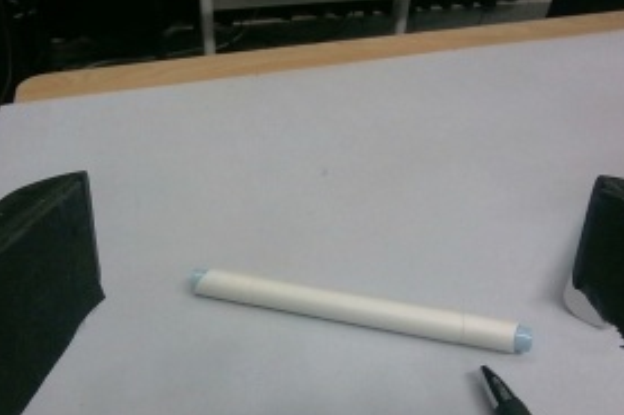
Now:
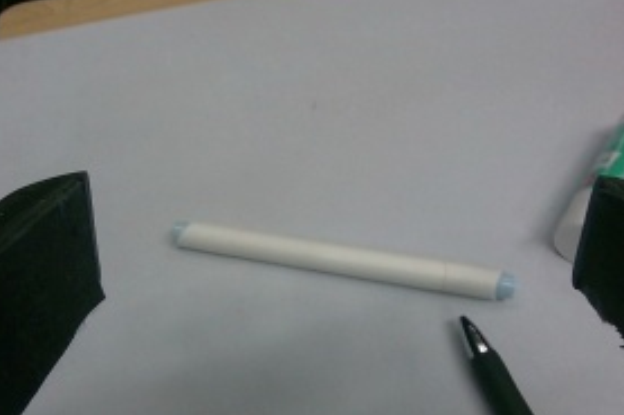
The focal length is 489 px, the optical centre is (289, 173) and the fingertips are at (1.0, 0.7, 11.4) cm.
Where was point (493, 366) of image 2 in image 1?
[518, 413]
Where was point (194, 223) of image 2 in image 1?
[212, 270]
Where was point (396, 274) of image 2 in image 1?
[414, 324]
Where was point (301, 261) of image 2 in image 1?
[319, 309]
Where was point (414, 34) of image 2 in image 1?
[414, 115]
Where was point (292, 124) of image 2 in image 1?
[304, 187]
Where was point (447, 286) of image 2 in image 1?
[466, 337]
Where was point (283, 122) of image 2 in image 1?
[295, 185]
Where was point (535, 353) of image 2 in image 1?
[557, 405]
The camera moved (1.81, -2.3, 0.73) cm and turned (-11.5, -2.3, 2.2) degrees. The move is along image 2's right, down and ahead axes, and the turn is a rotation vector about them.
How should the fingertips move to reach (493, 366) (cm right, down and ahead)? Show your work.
Same point in image 1: (518, 413)
Lens distortion: small
Corrected for the turn = (518, 413) rotated by (11.5, 2.3, -2.2) degrees = (532, 296)
Disparity in y = 296 - 366 = -70 px
Pixels from centre = 296 - 173 = 123 px
Depth = (focal length * move down - pixels from centre * move ahead) / disparity = (489 * (-2.3) - 123 * 0.73) / (-70) = (-1124.7 - 89.79) / (-70) = -1214.49 / (-70) = 17.3 cm
Right of the camera = (x - centre x) * depth / focal length = (493 - 289) * 17.3 / 489 = 7.2 cm
Down from the camera = (y - centre y) * depth / focal length = (366 - 173) * 17.3 / 489 = 6.8 cm
From the fingertips = (right, down, depth) - fingertips = (7.2, 6.8, 17.3) - (1.0, 0.7, 11.4) = (6.2, 6.1, 5.9) cm
Is that point where the fingertips would close? no
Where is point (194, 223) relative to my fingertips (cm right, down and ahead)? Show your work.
Same point in image 1: (212, 270)
Lens distortion: small
Corrected for the turn = (212, 270) rotated by (11.5, 2.3, -2.2) degrees = (235, 173)
Disparity in y = 173 - 223 = -50 px
Pixels from centre = 173 - 173 = 0 px
Depth = (focal length * move down - pixels from centre * move ahead) / disparity = (489 * (-2.3) - 0 * 0.73) / (-50) = (-1124.7 - 0) / (-50) = -1124.7 / (-50) = 22.5 cm
Right of the camera = (x - centre x) * depth / focal length = (194 - 289) * 22.5 / 489 = -4.4 cm
Down from the camera = (y - centre y) * depth / focal length = (223 - 173) * 22.5 / 489 = 2.3 cm
From the fingertips = (right, down, depth) - fingertips = (-4.4, 2.3, 22.5) - (1.0, 0.7, 11.4) = (-5.4, 1.6, 11.1) cm
Is that point where the fingertips would close? no
